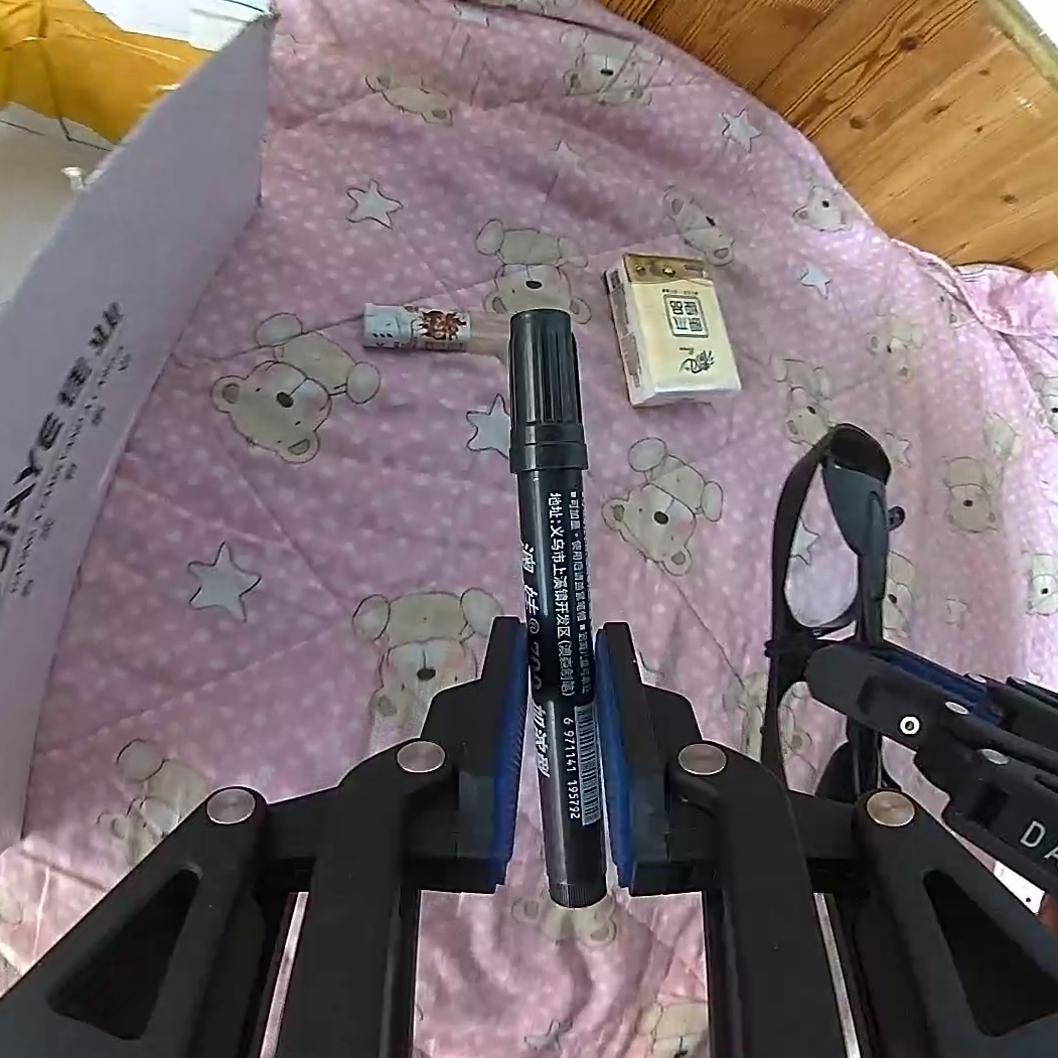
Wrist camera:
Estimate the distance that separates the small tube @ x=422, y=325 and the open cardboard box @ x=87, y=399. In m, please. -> 0.14 m
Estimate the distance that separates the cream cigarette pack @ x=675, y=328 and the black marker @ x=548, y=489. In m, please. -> 0.20 m
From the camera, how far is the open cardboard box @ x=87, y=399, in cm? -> 15 cm
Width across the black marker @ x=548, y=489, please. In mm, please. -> 13 mm
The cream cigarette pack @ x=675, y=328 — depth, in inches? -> 12 in
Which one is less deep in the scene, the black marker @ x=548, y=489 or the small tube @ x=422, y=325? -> the black marker
